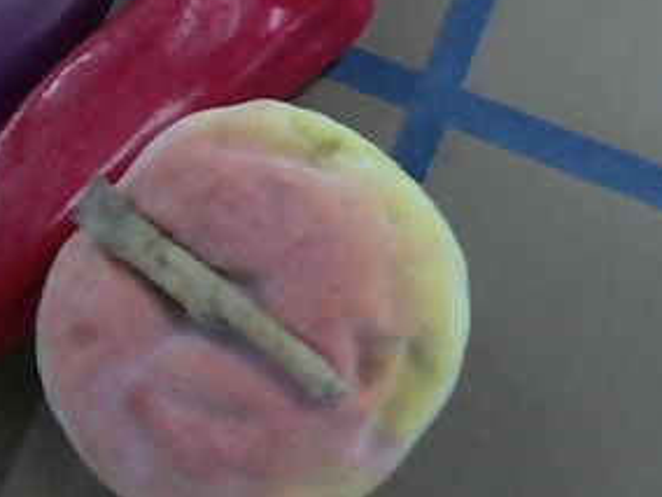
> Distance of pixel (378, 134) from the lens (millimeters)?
Looks like 243 mm.
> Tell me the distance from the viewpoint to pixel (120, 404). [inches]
That's 6.9 in.
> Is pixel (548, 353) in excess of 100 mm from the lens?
Yes.
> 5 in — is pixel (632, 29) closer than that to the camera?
No.
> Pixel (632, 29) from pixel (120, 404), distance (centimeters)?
Around 14.8 cm, point to point.
